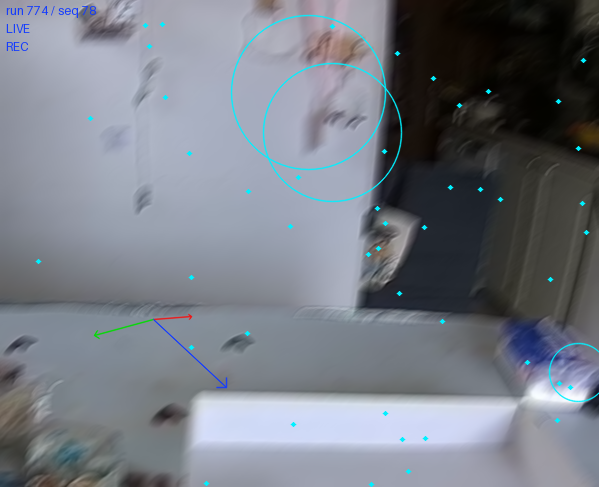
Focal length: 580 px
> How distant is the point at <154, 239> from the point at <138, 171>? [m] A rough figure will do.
0.2m
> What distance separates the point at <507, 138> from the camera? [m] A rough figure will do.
2.8m
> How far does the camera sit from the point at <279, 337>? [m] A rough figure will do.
0.7m
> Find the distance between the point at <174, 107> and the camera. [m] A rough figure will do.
1.4m
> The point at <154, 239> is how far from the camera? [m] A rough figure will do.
1.5m
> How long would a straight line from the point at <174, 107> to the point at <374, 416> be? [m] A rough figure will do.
1.1m
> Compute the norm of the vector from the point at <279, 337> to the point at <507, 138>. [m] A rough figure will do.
2.5m
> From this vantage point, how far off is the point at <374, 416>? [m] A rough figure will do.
0.5m
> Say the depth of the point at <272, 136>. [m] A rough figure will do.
1.5m
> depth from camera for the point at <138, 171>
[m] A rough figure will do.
1.5m
